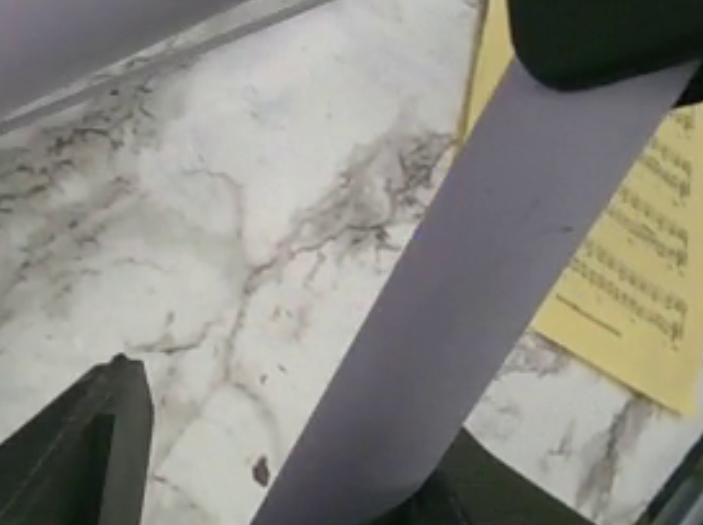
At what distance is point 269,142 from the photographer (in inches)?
13.70

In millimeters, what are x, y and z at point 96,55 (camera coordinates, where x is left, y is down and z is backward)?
(35, -28, -137)

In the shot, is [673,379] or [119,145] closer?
[119,145]

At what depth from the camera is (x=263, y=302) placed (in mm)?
337

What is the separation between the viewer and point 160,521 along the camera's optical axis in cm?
29.7

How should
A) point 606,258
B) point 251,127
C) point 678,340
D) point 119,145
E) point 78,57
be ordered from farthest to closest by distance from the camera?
point 678,340 → point 606,258 → point 251,127 → point 119,145 → point 78,57

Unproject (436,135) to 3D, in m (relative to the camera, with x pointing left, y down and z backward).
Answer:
(-0.034, -0.052, -0.417)

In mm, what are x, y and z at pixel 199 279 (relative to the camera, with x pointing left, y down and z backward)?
(49, 5, -319)

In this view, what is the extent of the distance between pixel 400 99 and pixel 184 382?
155 millimetres

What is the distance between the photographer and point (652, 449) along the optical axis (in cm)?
51.3

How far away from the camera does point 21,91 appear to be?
0.150 meters

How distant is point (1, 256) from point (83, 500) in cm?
18.2

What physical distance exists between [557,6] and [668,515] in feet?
1.566

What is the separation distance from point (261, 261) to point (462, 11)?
167 mm

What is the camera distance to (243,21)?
0.346 m

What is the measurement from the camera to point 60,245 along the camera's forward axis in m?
0.284

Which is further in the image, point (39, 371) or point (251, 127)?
point (251, 127)

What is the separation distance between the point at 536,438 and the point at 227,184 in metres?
0.192

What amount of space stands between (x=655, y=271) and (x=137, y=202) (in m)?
0.316

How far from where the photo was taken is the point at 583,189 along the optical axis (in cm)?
8.8

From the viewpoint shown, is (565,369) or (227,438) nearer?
(227,438)

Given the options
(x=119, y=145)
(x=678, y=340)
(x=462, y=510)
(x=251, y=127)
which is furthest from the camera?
(x=678, y=340)

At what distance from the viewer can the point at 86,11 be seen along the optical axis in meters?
0.129
